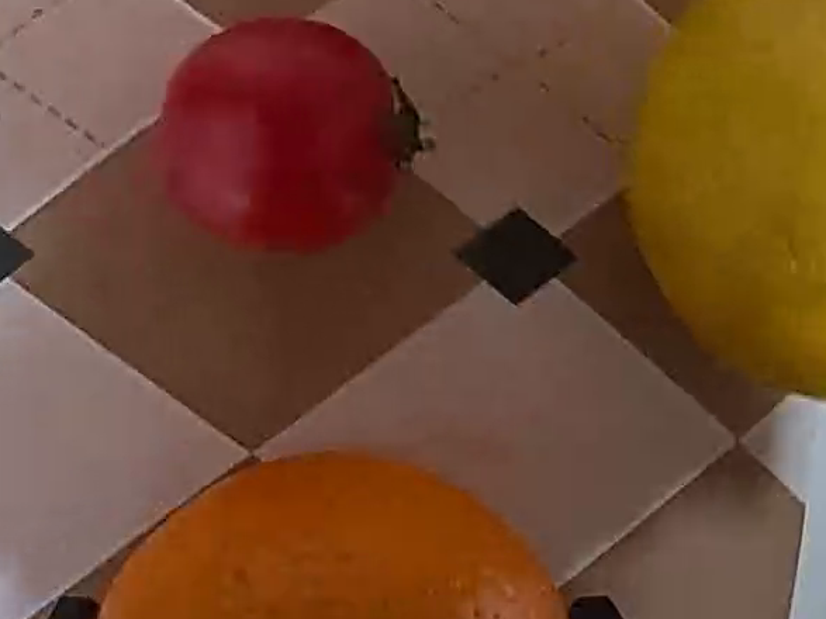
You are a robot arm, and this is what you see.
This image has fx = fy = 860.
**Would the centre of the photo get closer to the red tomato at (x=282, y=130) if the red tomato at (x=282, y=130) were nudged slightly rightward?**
yes

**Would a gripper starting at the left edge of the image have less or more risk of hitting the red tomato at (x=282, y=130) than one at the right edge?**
more

